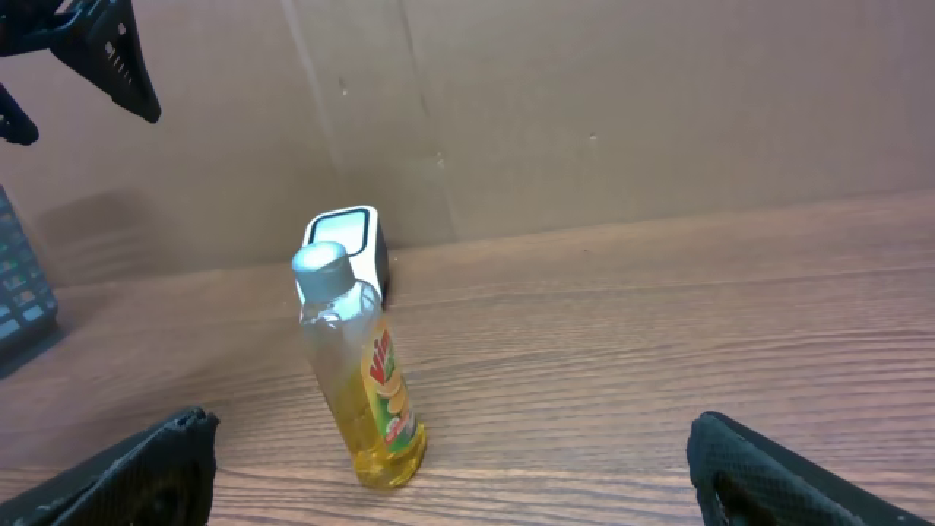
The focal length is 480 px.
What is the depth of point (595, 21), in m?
0.51
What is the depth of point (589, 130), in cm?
55.8
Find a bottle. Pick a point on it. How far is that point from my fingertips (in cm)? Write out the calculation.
Where the fingertips would meet: pixel (462, 435), depth ≈ 9.5 cm
Bottle: pixel (352, 355), depth ≈ 26.7 cm
Forward = object depth - fingertip depth = 26.7 - 9.5 = 17.2 cm
Right of the fingertips ≈ -6.2 cm
Down from the fingertips ≈ 1.9 cm
Total distance = √(forward² + right² + down²) = √(17.2² + (-6.2)² + 1.9²) = 18.4 cm
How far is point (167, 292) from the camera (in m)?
0.71
